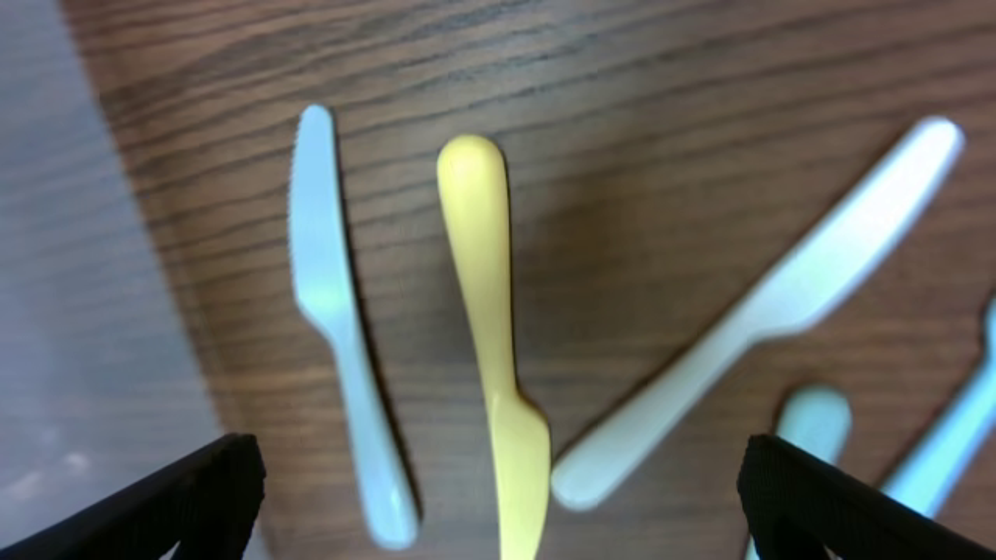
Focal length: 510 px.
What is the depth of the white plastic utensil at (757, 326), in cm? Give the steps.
True size ≈ 18.5 cm
Endpoints: (567, 506), (961, 135)
Apparent size = √((961 - 567)² + (506 - 135)²) = 541 px
Distance = focal length × true size / apparent size = 510 × 18.5 / 541 = 17.4 cm
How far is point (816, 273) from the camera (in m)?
0.169
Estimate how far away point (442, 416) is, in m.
0.200
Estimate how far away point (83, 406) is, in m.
0.216
